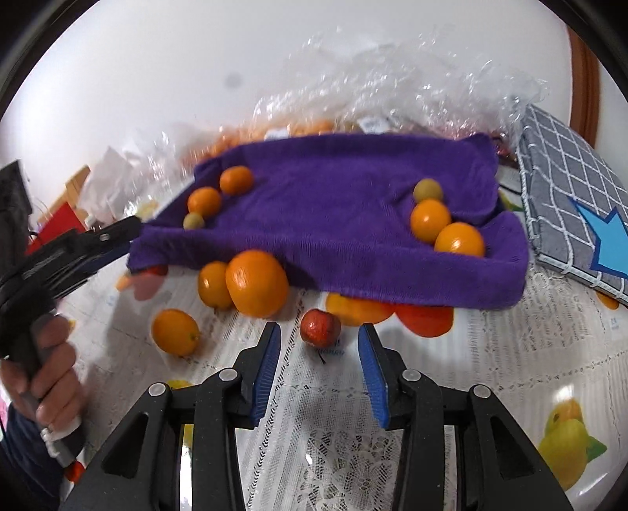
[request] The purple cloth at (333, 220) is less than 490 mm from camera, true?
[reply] yep
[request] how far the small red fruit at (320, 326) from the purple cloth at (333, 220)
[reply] 110 mm
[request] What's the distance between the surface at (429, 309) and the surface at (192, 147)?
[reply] 435 mm
